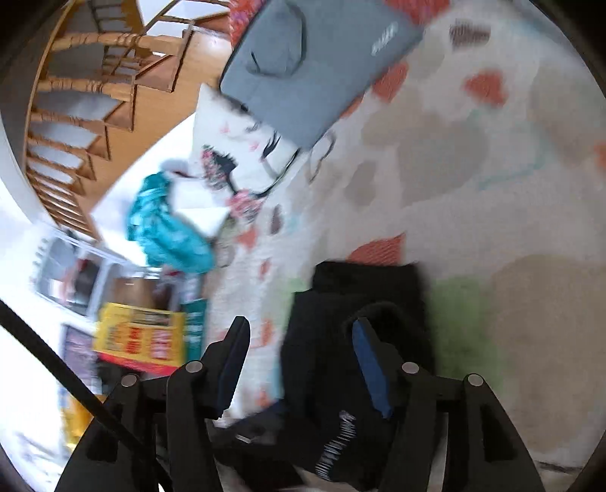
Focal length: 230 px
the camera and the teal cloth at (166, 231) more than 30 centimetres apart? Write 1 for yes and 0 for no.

1

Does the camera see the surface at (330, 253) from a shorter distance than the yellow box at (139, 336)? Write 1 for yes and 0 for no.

1

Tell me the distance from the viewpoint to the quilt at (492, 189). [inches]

5.2 inches

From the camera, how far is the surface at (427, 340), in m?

0.140 metres

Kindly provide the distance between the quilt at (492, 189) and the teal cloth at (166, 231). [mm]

947 millimetres

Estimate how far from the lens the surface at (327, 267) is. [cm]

25.9 centimetres

